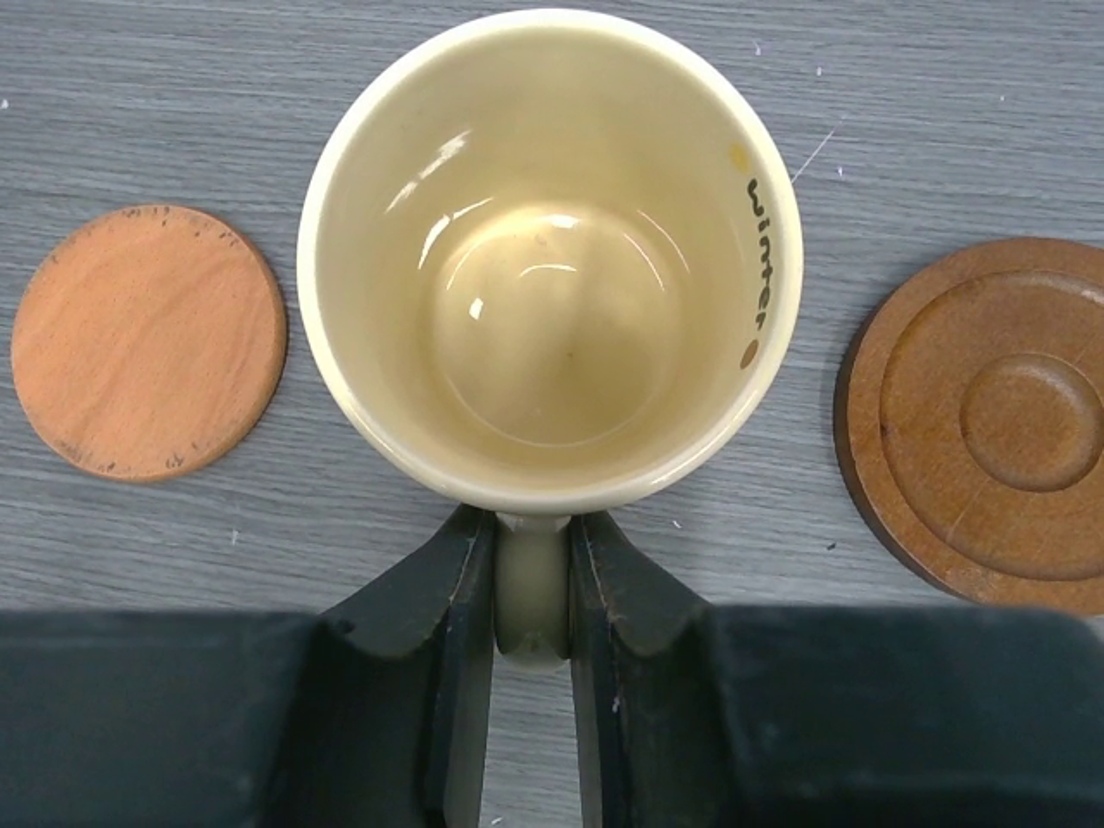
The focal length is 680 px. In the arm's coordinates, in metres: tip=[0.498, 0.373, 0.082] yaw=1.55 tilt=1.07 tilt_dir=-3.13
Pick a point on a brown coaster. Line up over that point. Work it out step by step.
Brown coaster: at (150, 335)
Going straight down, the gripper lands at: (532, 502)
Error right in the picture ≈ -0.125 m
Error up in the picture ≈ 0.056 m
Picture right, in the arm's axes = (cos(yaw), sin(yaw)) = (cos(1.55), sin(1.55)) = (0.021, 1.000)
Picture up, in the arm's axes = (-sin(yaw), cos(yaw)) = (-1.000, 0.021)
Move = error right × picture right + error up × picture up = -0.125 × (0.021, 1.000) + 0.056 × (-1.000, 0.021) = (-0.059, -0.124) m
New position = tip + move = (0.498, 0.373) + (-0.059, -0.124) = (0.439, 0.249) m
Length of the move = √((-0.059)² + (-0.124)²) = 0.137 m
Lined up before the move (within 0.02 m)? 0.137 ≥ 0.02, so no
